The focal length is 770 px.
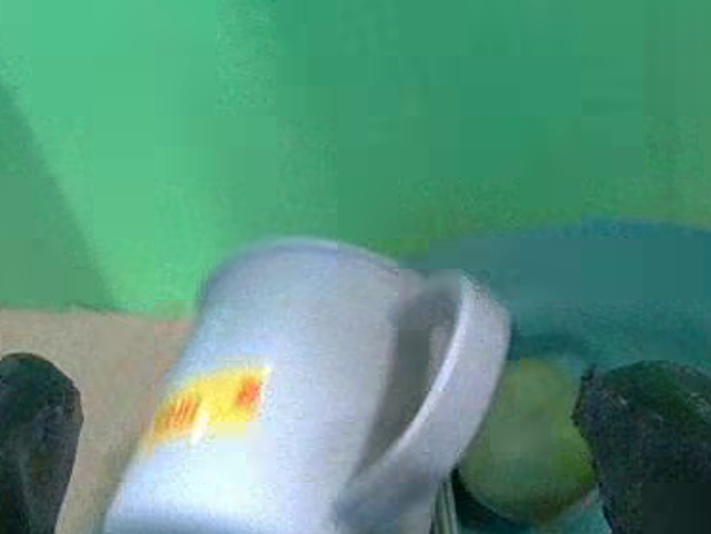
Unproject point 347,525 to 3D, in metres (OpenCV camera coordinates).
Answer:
(-0.002, 0.054, 0.158)

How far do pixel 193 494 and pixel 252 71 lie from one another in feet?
0.529

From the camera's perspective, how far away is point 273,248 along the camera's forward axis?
208 millimetres

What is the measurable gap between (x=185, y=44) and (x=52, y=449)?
217mm

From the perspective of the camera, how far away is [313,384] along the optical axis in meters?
0.176

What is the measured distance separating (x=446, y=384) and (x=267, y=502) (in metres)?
0.044

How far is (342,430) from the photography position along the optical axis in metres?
0.170

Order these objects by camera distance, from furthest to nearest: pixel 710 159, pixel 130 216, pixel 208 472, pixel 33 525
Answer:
pixel 130 216
pixel 710 159
pixel 208 472
pixel 33 525

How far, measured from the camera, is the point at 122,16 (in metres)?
0.282

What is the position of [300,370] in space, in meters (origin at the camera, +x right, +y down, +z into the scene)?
(-0.013, 0.024, 0.178)

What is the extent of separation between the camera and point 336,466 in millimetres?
165

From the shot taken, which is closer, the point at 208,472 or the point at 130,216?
the point at 208,472

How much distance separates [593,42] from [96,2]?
17.5 centimetres

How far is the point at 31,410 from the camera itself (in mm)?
82

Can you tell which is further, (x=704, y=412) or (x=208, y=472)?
(x=208, y=472)

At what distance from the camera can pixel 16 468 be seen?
0.249 feet

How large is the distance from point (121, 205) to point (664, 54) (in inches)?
9.01

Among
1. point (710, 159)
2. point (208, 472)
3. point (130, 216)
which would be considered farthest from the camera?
point (130, 216)

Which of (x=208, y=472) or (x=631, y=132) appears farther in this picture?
(x=631, y=132)

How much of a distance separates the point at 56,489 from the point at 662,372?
0.072 m

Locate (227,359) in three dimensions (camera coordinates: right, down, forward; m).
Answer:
(-0.031, 0.022, 0.184)

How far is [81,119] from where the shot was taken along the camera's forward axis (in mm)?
325

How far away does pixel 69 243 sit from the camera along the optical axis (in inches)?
14.96
